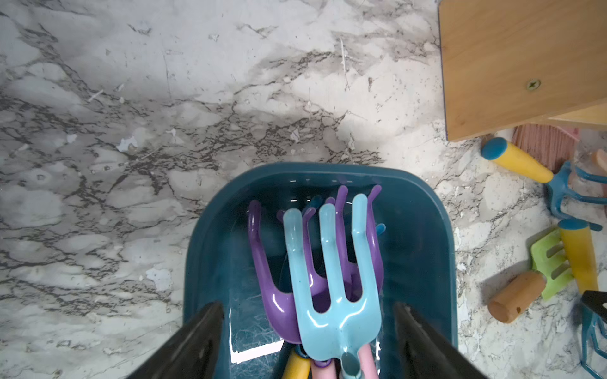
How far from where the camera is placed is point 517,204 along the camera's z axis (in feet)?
0.884

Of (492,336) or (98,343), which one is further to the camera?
(492,336)

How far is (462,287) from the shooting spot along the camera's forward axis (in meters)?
0.235

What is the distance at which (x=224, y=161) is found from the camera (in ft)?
0.544

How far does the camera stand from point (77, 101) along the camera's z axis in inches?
5.51

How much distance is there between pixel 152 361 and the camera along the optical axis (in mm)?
64

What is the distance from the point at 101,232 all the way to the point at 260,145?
121 mm

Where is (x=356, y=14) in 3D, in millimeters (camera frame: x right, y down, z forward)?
(49, -165, 208)

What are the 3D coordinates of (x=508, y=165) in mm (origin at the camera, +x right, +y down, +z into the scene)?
(230, -30, 242)

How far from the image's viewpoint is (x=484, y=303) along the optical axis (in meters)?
0.244

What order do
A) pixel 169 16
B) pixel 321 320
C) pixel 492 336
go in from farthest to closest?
pixel 492 336 > pixel 169 16 > pixel 321 320

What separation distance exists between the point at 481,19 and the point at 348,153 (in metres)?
0.176

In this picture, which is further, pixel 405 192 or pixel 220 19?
pixel 220 19

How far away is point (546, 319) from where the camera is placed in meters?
0.277

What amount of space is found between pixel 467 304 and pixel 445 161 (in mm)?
151

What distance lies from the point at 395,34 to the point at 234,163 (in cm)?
20.8

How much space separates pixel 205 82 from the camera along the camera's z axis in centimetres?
16.4

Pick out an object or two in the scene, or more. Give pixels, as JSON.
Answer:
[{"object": "storage box", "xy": [200, 237]}]
